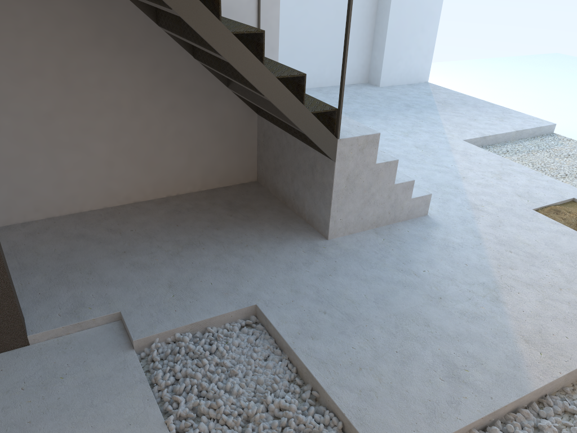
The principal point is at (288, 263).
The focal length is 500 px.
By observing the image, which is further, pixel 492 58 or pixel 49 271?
pixel 492 58

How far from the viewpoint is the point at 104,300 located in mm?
2832

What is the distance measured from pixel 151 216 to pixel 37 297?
111 centimetres

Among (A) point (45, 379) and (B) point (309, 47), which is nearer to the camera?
(A) point (45, 379)

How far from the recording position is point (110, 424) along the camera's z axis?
7.19ft

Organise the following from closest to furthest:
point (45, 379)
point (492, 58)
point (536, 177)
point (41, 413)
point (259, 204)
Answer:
point (41, 413), point (45, 379), point (259, 204), point (536, 177), point (492, 58)

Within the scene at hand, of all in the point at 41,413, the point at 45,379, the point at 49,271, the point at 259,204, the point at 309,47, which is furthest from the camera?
the point at 309,47

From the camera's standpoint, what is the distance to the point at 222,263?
3.21 meters

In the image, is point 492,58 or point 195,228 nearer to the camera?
point 195,228

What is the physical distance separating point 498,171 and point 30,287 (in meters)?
4.12

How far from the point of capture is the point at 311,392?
2404 millimetres

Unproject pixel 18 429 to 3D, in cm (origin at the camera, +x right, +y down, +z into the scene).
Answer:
(-117, 72, 215)

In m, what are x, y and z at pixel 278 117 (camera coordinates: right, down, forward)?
(-0.06, -0.94, 3.20)

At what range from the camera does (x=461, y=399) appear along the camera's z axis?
2315 millimetres

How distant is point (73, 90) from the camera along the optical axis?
330 centimetres

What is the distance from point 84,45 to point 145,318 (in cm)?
185

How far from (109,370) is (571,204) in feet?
12.8

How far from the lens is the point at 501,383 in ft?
7.91

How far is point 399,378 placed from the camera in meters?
2.41

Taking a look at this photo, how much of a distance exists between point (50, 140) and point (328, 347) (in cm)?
236

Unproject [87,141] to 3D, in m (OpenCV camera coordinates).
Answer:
(-1.42, -0.86, 3.50)

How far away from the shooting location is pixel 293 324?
8.94 ft

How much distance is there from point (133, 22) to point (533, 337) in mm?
3136
